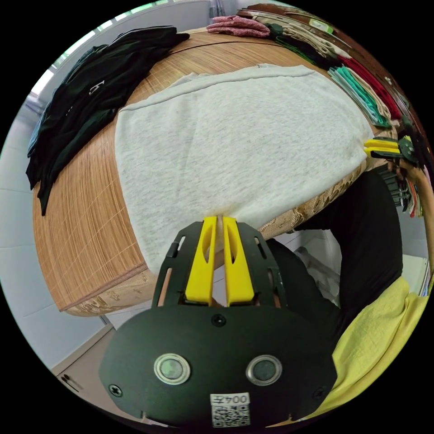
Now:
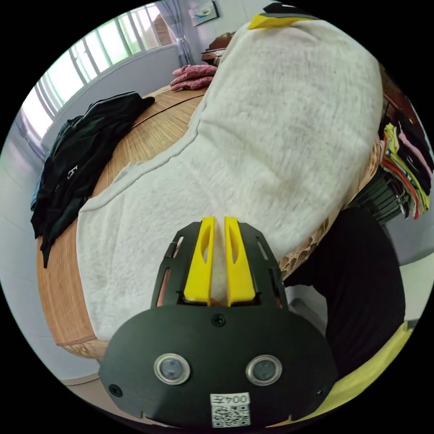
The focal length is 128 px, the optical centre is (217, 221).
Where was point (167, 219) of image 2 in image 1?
[271, 120]
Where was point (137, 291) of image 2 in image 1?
[240, 182]
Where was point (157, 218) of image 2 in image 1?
[260, 116]
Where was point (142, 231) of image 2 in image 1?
[243, 124]
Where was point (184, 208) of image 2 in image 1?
[285, 117]
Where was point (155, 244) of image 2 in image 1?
[263, 136]
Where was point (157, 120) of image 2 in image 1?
[205, 50]
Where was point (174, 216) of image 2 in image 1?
[278, 120]
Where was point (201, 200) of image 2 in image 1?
[298, 117]
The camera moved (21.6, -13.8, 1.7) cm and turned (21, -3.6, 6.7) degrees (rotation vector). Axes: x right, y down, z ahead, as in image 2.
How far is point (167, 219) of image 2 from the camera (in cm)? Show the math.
In image 1: (271, 120)
Lens distortion: too large to triangulate
Depth by eye: about 25.5 cm
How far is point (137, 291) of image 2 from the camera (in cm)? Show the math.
In image 1: (240, 182)
Lens distortion: too large to triangulate
Depth by eye: about 21.0 cm
